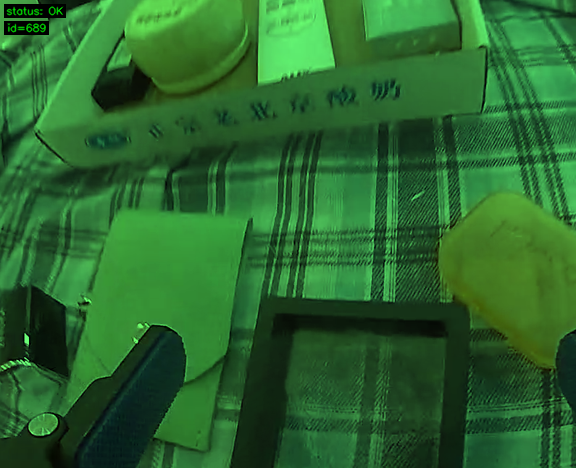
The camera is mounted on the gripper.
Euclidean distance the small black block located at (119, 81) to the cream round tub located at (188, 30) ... 0.066 m
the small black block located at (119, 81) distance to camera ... 0.254 m
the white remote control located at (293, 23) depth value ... 0.226 m
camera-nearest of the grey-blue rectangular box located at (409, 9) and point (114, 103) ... the grey-blue rectangular box located at (409, 9)
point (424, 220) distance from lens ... 0.164 m
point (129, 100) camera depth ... 0.264 m
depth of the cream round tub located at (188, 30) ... 0.216 m
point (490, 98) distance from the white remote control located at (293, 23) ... 0.114 m
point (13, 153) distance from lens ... 0.304 m
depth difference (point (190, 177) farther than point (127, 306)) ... 0.031 m
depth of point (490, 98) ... 0.181 m
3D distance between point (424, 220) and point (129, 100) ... 0.201 m
